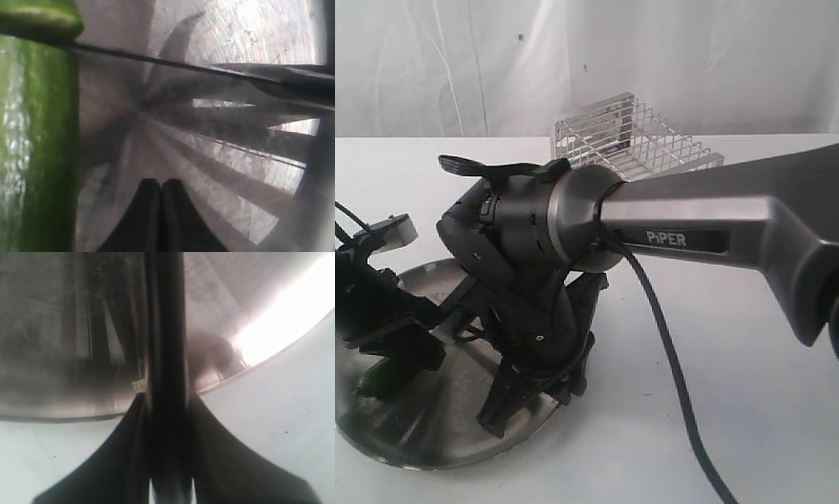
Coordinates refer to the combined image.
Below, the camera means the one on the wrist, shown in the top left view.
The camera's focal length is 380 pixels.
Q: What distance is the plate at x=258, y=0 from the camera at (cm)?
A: Somewhere near 16 centimeters.
